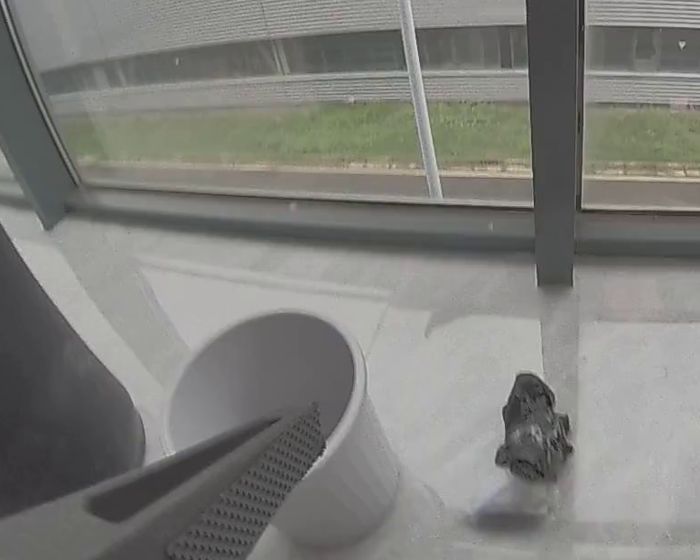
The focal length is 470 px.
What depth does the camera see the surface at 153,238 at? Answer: That's 125.4 centimetres.
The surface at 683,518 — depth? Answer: Close to 46.2 centimetres.
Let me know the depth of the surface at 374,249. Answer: I'd estimate 99.3 centimetres.
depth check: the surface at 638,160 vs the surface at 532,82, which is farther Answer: The surface at 638,160, I'd say.
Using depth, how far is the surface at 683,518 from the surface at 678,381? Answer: Around 20.6 centimetres.
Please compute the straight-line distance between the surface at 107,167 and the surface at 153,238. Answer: Around 32.5 centimetres.
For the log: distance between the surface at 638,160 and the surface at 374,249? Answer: 55.6 centimetres
